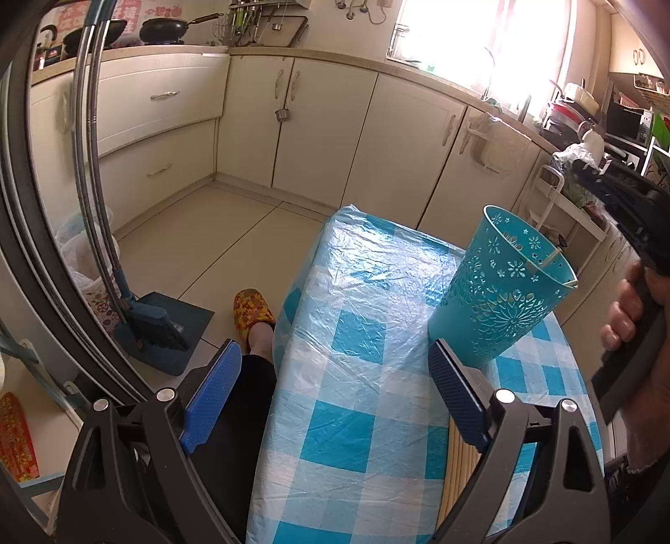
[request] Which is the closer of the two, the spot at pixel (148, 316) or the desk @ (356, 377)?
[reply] desk @ (356, 377)
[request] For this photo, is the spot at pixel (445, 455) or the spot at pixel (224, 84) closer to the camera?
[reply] spot at pixel (445, 455)
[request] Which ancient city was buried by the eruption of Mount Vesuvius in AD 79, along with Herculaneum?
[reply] Pompeii
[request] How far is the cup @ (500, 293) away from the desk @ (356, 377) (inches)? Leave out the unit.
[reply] 6.0
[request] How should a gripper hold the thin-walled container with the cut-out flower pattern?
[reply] Gently, without squeezing hard
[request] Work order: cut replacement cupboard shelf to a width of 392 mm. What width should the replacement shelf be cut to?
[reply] 392 mm
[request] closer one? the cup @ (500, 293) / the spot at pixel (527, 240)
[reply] cup @ (500, 293)
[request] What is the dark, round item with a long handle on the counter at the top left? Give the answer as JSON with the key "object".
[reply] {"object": "frying pan"}
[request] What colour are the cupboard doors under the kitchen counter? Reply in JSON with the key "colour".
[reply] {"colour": "white"}
